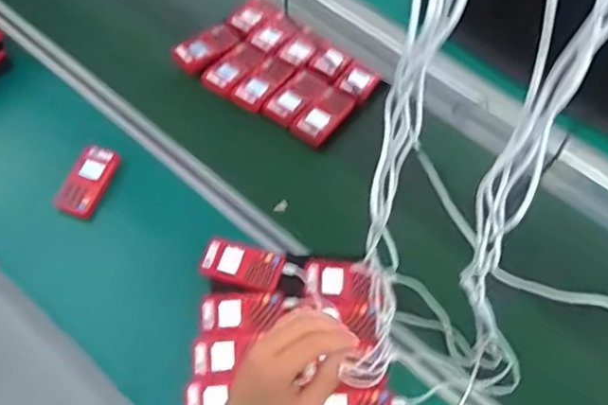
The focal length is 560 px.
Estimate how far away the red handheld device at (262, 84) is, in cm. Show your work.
Edges: (282, 60), (240, 106)
Physical span ≈ 11.8 cm
Apparent span = √((282 - 240)² + (106 - 60)²) = 62 px
Depth = focal length × physical span / apparent span = 560 × 11.8 / 62 = 106.6 cm
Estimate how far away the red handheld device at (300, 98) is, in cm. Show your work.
Edges: (271, 120), (318, 76)
Physical span ≈ 11.9 cm
Apparent span = √((318 - 271)² + (120 - 76)²) = 64 px
Depth = focal length × physical span / apparent span = 560 × 11.9 / 64 = 104.1 cm
